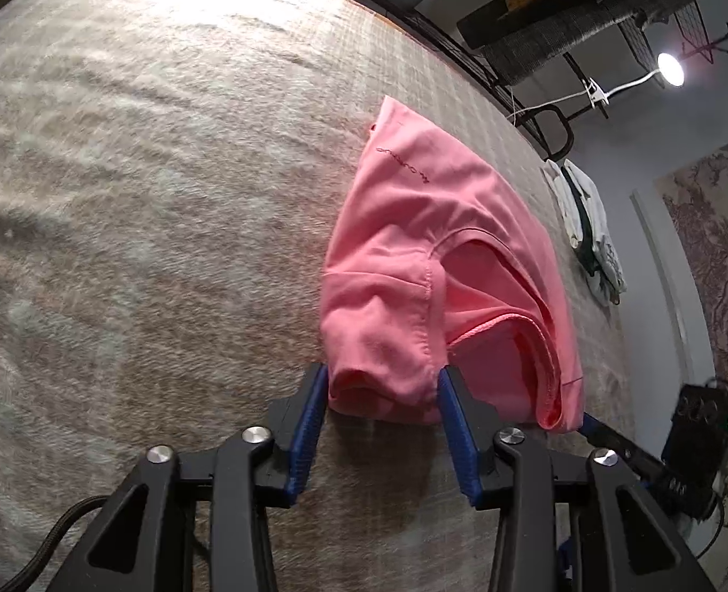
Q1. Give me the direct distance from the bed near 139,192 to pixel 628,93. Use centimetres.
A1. About 205.4 cm.

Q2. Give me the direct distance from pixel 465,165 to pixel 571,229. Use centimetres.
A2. About 38.1 cm.

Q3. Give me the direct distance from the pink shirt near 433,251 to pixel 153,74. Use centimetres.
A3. About 19.3 cm.

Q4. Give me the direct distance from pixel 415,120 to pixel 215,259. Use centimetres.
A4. About 15.8 cm.

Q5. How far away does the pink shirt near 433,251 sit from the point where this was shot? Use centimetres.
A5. About 14.8 cm.

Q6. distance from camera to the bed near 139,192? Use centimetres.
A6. About 11.6 cm.

